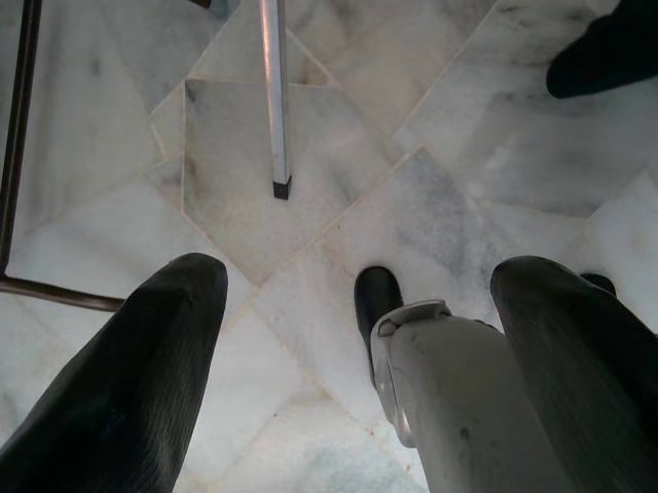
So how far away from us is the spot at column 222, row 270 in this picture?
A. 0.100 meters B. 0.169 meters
A. 0.100 meters
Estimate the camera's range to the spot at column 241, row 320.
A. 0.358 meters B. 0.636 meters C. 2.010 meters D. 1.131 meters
B. 0.636 meters
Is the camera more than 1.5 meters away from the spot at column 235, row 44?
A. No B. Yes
A. No
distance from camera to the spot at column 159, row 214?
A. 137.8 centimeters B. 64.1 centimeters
B. 64.1 centimeters
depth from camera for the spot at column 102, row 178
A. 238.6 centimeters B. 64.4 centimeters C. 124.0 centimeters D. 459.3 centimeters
B. 64.4 centimeters
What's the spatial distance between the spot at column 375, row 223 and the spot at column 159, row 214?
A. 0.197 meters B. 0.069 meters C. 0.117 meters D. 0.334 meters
D. 0.334 meters
